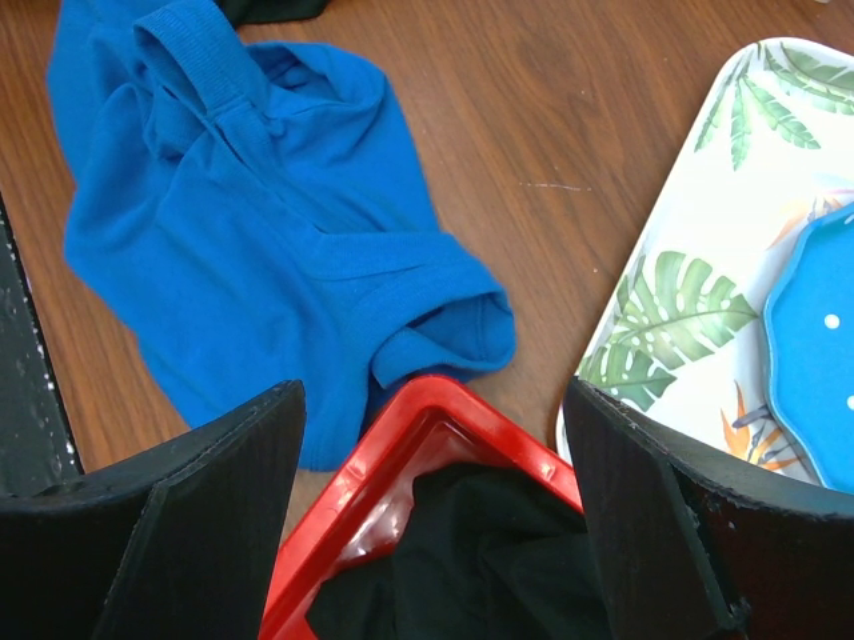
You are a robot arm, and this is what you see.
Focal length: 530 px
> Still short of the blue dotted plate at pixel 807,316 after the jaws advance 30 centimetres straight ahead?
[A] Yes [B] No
[B]
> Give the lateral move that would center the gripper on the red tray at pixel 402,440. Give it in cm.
Left: 1.5 centimetres
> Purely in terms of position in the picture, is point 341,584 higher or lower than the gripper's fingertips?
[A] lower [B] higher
[A]
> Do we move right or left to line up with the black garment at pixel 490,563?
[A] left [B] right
[B]
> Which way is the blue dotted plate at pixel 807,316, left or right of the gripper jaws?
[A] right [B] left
[A]
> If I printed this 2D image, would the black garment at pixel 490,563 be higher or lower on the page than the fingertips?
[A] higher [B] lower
[B]
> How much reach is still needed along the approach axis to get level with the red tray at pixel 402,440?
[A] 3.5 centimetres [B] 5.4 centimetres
[A]
